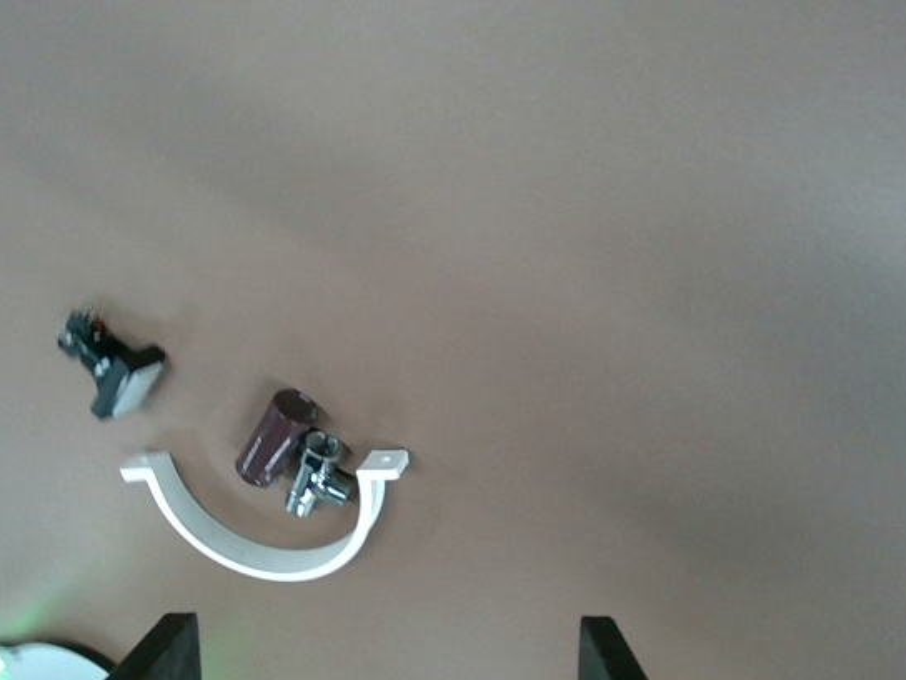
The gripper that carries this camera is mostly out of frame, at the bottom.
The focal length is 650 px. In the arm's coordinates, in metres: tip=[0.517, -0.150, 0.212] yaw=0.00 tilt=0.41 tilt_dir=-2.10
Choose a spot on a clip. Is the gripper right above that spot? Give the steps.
Clip: at (250, 547)
Spot straight below the gripper: (495, 353)
Gap right in the picture ≈ -0.170 m
Gap up in the picture ≈ -0.158 m
Picture right, in the arm's axes = (cos(yaw), sin(yaw)) = (cos(0.00), sin(0.00)) = (1.000, 0.000)
Picture up, in the arm's axes = (-sin(yaw), cos(yaw)) = (0.000, 1.000)
Move = gap right * picture right + gap up * picture up = -0.170 * (1.000, 0.000) + (-0.158) * (0.000, 1.000) = (-0.170, -0.158) m
Goal = tip + move = (0.517, -0.150) + (-0.170, -0.158) = (0.347, -0.308) m
Length of the move = sqrt((-0.170)^2 + (-0.158)^2) = 0.232 m
Lined up (within 0.02 m)? 0.232 >= 0.02, so no
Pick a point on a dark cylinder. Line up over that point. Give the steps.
Dark cylinder: at (270, 435)
Spot straight below the gripper: (495, 353)
Gap right in the picture ≈ -0.131 m
Gap up in the picture ≈ -0.053 m
Picture right, in the arm's axes = (cos(yaw), sin(yaw)) = (cos(0.00), sin(0.00)) = (1.000, 0.000)
Picture up, in the arm's axes = (-sin(yaw), cos(yaw)) = (0.000, 1.000)
Move = gap right * picture right + gap up * picture up = -0.131 * (1.000, 0.000) + (-0.053) * (0.000, 1.000) = (-0.131, -0.053) m
Goal = tip + move = (0.517, -0.150) + (-0.131, -0.053) = (0.386, -0.203) m
Length of the move = sqrt((-0.131)^2 + (-0.053)^2) = 0.141 m
Lined up already (within 0.02 m)? 0.141 >= 0.02, so no
